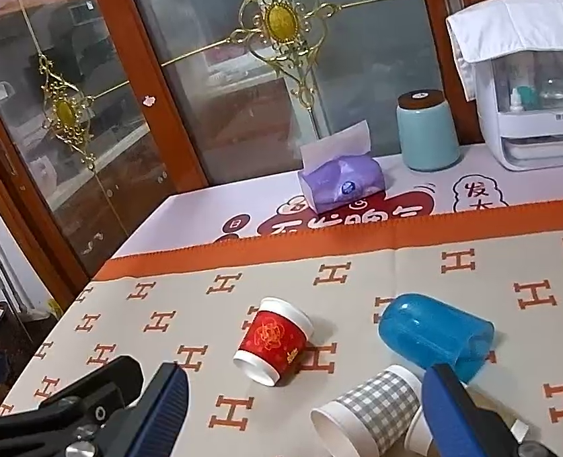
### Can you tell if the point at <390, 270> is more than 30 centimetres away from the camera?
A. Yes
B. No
A. Yes

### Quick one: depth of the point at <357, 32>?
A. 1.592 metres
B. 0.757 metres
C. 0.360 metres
B. 0.757 metres

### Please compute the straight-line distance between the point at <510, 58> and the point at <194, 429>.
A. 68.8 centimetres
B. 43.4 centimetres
A. 68.8 centimetres

